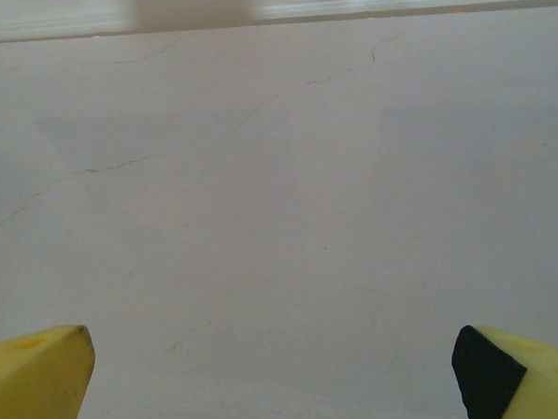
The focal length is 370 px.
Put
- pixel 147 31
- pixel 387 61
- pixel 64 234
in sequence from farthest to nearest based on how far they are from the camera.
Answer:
1. pixel 147 31
2. pixel 387 61
3. pixel 64 234

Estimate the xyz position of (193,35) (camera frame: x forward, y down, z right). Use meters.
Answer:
(0.402, -0.192, -0.094)

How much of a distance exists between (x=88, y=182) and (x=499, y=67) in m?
0.33

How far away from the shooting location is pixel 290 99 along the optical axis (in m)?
0.30

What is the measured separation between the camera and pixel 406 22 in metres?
0.36

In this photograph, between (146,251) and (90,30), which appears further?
(90,30)

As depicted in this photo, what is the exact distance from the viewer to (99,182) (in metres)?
0.26

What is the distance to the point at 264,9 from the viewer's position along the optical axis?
1.317 ft

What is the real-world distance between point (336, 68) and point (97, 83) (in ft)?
0.77

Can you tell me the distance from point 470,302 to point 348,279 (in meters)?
0.06

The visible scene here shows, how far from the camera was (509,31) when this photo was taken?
12.78 inches

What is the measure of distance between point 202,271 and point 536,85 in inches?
10.67

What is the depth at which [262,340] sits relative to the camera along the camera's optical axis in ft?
0.56

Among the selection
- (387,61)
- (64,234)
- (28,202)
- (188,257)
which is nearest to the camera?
(188,257)

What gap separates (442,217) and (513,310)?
5.9 cm

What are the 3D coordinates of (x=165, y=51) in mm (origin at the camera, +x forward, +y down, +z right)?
(384, -166, -120)

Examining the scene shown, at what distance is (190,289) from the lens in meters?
0.20

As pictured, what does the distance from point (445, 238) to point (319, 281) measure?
0.07 m

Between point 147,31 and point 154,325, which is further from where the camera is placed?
point 147,31

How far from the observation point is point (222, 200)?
0.770 feet

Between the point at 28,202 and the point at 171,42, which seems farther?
the point at 171,42

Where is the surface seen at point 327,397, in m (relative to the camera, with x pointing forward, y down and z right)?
(0.154, 0.079, 0.020)

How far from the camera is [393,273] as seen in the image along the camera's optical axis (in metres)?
0.19
